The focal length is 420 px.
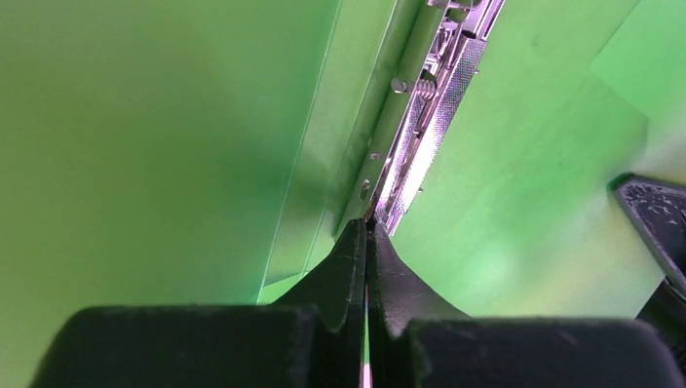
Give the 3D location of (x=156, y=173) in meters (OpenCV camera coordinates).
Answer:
(-0.049, -0.006, 0.112)

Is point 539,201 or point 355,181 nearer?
point 355,181

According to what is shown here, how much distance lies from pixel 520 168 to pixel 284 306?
0.178 meters

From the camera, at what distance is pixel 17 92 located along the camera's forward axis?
87 millimetres

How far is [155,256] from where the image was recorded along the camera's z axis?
13.0 centimetres

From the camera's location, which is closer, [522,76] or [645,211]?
[522,76]

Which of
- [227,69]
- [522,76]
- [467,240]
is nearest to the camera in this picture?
[227,69]

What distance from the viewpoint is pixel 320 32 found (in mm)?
106

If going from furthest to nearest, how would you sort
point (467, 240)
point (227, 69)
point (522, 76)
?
1. point (467, 240)
2. point (522, 76)
3. point (227, 69)

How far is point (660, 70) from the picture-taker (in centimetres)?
18.7

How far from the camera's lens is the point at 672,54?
0.599ft

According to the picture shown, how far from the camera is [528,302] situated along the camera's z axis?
31.6cm

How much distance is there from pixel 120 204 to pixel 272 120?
4.5 centimetres

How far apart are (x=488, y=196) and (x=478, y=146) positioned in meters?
0.037

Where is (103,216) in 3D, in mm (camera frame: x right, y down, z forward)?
(-63, 6, 114)

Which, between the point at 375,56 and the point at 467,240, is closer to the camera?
the point at 375,56

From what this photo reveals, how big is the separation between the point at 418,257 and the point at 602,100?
0.110 metres

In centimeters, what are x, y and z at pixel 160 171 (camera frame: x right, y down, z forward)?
(-4.8, -0.6, 11.2)

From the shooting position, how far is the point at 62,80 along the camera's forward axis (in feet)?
0.291

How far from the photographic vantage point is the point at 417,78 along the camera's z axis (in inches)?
4.56

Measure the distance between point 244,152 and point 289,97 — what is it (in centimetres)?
2.0

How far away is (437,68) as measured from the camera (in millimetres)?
117
